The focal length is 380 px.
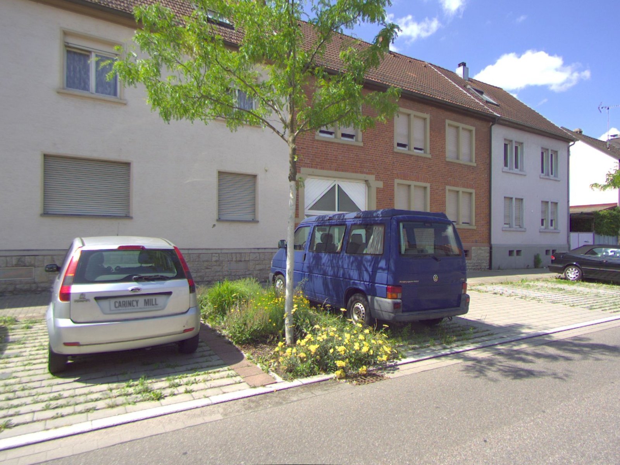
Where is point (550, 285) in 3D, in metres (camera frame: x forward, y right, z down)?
(12.51, 7.76, 1.65)

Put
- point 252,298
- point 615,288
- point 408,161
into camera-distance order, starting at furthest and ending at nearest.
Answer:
point 408,161, point 615,288, point 252,298

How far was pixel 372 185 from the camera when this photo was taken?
49.8 ft

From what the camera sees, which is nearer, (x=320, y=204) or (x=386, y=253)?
(x=386, y=253)

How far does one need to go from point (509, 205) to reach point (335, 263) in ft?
55.8

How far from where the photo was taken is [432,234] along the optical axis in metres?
6.80

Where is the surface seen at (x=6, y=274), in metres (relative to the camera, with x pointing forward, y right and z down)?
(8.90, -7.22, 0.96)

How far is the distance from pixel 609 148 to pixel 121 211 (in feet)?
108

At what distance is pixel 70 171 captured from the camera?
9748mm

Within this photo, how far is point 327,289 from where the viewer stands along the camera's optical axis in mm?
6935

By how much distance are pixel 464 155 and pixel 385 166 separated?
5.41m

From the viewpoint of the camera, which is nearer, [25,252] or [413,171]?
[25,252]

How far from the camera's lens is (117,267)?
4.21 metres

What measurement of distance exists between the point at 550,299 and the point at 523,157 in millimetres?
13709

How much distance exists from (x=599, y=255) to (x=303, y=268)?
493 inches

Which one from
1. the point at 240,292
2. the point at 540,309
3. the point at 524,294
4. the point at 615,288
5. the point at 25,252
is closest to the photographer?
the point at 240,292

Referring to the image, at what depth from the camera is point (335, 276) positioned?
660 cm

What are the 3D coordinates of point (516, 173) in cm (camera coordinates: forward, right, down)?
(2059, 1099, -303)

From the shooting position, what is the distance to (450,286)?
6181mm

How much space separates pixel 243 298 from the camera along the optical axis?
7.01 m

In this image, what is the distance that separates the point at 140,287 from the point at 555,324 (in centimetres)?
715

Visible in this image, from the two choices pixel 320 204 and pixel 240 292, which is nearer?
pixel 240 292

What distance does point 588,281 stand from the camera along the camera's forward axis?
13.9 m
